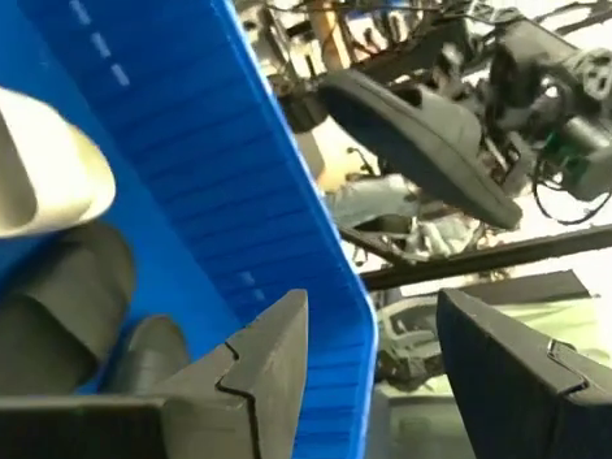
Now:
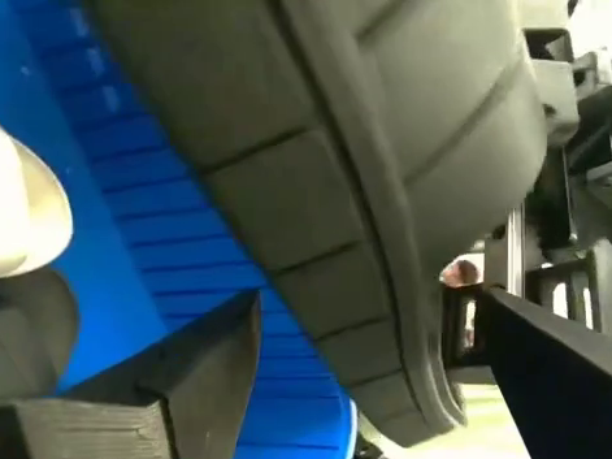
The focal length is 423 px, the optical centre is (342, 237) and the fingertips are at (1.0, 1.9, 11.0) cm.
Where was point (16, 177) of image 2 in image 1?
[72, 143]
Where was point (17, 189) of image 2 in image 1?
[73, 152]
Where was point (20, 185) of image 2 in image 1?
[75, 150]
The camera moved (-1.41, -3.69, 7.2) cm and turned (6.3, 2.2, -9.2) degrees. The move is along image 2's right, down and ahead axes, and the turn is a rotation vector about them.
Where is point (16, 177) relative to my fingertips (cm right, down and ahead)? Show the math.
In image 1: (72, 143)
Lens distortion: small
Corrected for the turn = (72, 143) rotated by (-6.3, -2.2, 9.2) degrees = (70, 146)
Parallax in x = 70 - 16 = 54 px
Pixels from centre = 70 - 342 = -272 px
Depth = (focal length * move right - pixels from centre * move ahead) / parallax = (423 * (-1.41) - (-272) * 7.2) / 54 = (-596.43 - (-1958.4)) / 54 = 1361.97 / 54 = 25.2 cm
Right of the camera ≈ -19.7 cm
Down from the camera ≈ -3.6 cm
Offset = (right, down, depth) - fingertips = (-19.7, -3.6, 25.2) - (1.0, 1.9, 11.0) = (-20.7, -5.5, 14.2) cm
Between the fingers? no
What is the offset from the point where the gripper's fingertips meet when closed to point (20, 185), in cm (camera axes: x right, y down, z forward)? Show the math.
In image 1: (75, 150)
Lens distortion: small
Corrected for the turn = (75, 150) rotated by (-6.3, -2.2, 9.2) degrees = (72, 153)
Parallax in x = 72 - 20 = 52 px
Pixels from centre = 72 - 342 = -270 px
Depth = (focal length * move right - pixels from centre * move ahead) / parallax = (423 * (-1.41) - (-270) * 7.2) / 52 = (-596.43 - (-1944)) / 52 = 1347.57 / 52 = 25.9 cm
Right of the camera ≈ -20.0 cm
Down from the camera ≈ -3.2 cm
Offset = (right, down, depth) - fingertips = (-20.0, -3.2, 25.9) - (1.0, 1.9, 11.0) = (-21.0, -5.1, 14.9) cm
Between the fingers? no
